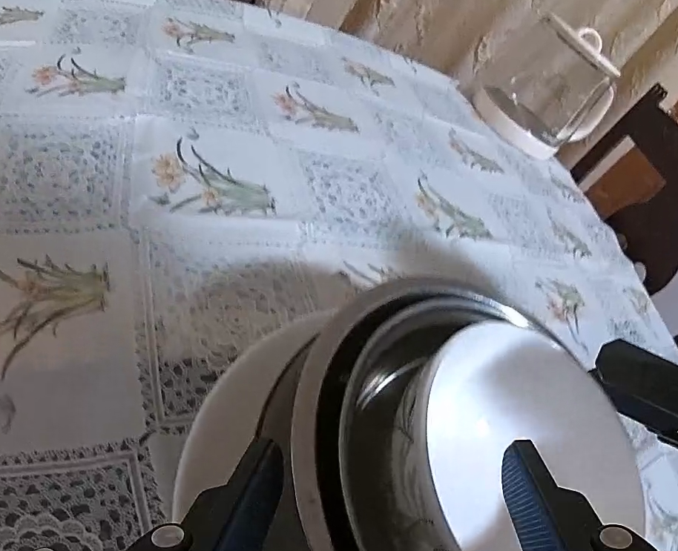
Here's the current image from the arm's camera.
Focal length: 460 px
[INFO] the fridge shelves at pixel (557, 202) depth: fridge shelves not visible
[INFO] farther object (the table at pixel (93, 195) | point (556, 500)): the table at pixel (93, 195)
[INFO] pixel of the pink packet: no pink packet in this image
